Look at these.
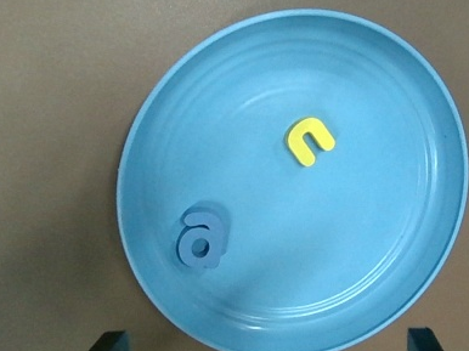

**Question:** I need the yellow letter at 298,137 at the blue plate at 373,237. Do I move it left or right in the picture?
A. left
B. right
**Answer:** B. right

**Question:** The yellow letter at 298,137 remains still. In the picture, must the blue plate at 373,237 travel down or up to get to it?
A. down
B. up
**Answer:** B. up

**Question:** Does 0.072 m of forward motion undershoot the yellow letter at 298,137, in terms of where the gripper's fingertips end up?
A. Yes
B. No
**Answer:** A. Yes

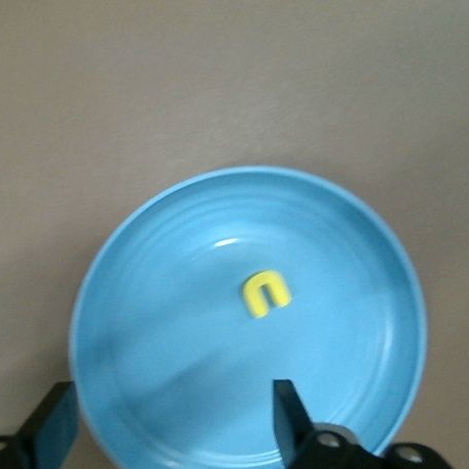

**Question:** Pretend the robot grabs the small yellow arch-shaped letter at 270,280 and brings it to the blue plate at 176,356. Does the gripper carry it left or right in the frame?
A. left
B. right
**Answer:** A. left

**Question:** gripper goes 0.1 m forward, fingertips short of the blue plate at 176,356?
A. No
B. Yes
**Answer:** A. No

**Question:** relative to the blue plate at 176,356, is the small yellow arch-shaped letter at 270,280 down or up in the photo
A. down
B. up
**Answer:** B. up

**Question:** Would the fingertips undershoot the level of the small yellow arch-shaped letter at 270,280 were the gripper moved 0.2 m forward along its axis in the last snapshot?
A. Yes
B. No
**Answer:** B. No

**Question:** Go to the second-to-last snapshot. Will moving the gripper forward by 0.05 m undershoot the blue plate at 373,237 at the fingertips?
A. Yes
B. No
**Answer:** A. Yes

